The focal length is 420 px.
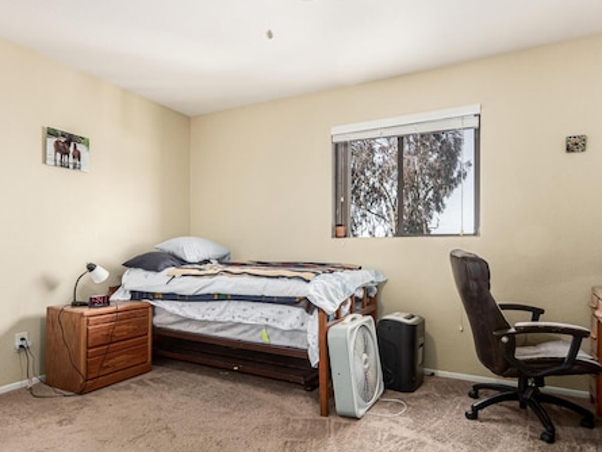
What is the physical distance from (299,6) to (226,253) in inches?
96.8

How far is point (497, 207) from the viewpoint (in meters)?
3.31

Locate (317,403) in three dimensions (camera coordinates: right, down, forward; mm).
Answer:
(104, 1194, 2749)

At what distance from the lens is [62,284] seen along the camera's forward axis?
3309 mm

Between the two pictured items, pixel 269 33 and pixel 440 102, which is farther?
pixel 440 102

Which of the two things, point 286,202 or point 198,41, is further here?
point 286,202

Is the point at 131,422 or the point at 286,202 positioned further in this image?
the point at 286,202

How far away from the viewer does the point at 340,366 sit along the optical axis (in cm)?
250

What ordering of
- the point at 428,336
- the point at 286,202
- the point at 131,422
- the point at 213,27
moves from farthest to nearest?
the point at 286,202
the point at 428,336
the point at 213,27
the point at 131,422

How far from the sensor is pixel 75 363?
9.30 feet

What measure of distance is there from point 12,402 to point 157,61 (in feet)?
8.92

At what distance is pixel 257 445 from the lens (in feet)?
6.99

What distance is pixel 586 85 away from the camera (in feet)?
10.2

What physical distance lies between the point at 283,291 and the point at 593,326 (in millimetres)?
2029

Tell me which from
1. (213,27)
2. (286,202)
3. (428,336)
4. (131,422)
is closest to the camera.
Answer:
(131,422)

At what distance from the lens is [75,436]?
2.18m

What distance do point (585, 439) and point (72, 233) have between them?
3780 mm

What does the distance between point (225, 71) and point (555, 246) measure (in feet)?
9.54

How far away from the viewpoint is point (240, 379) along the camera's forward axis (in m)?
3.22

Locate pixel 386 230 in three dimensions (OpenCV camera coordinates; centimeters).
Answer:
(76, 5, 381)

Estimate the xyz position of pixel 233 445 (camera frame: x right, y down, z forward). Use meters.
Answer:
(-0.36, 1.16, 2.12)

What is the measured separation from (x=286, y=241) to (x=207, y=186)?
1.18m

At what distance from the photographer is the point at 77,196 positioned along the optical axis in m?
3.45
